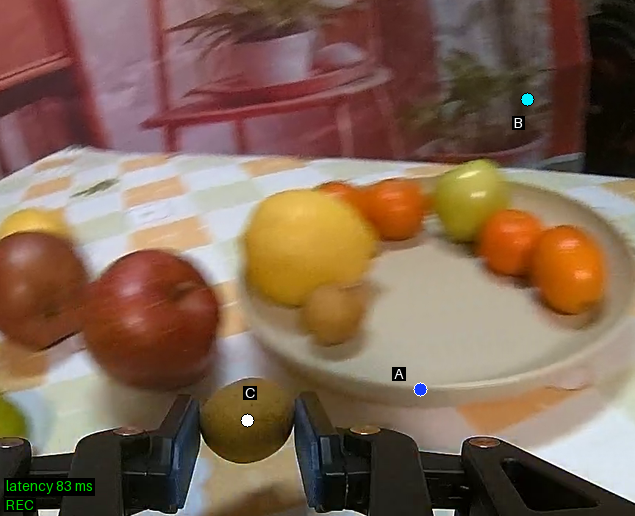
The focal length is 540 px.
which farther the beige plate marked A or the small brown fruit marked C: The beige plate.
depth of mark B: 111 cm.
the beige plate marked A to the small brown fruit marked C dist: 8 cm.
